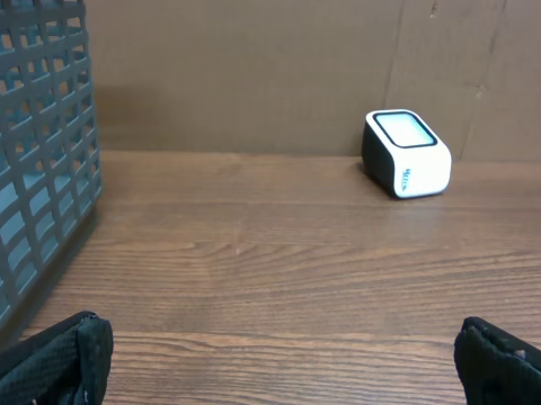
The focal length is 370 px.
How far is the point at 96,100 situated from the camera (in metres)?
0.591

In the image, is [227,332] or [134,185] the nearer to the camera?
[227,332]

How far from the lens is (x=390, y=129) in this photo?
501 mm

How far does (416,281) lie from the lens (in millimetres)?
354

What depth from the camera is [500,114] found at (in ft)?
1.875

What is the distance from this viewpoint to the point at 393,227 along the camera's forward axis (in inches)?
17.07

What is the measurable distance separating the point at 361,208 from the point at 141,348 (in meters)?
0.306

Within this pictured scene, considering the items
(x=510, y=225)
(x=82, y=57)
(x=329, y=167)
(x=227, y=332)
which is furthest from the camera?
(x=329, y=167)

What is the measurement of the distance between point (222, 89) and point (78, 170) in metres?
0.290

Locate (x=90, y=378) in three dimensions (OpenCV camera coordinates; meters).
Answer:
(-0.044, 0.043, 0.090)

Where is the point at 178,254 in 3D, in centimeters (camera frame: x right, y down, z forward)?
(-9.5, 5.4, 38.2)

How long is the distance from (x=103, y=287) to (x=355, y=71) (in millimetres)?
448

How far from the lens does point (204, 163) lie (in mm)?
579

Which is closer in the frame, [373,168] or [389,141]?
[389,141]

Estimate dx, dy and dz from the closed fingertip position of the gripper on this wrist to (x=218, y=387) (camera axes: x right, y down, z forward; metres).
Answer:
(-0.038, 0.096, 0.161)

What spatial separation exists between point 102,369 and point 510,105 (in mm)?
661

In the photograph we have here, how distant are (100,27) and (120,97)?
101mm

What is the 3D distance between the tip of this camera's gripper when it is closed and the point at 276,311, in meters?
0.231

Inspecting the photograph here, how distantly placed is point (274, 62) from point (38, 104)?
0.356 meters

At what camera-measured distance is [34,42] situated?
268mm

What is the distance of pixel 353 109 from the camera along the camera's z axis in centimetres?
57.9

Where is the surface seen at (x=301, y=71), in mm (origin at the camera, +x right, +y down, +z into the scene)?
(47, -199, 554)

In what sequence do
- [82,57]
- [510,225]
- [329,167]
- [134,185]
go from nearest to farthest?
[82,57] < [510,225] < [134,185] < [329,167]

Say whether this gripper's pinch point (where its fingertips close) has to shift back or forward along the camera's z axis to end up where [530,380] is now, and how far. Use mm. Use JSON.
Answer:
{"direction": "back", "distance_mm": 28}

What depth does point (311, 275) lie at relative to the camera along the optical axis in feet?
1.179

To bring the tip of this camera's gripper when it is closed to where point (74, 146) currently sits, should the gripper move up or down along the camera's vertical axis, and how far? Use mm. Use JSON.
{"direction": "up", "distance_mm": 85}

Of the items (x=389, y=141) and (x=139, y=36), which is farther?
(x=139, y=36)
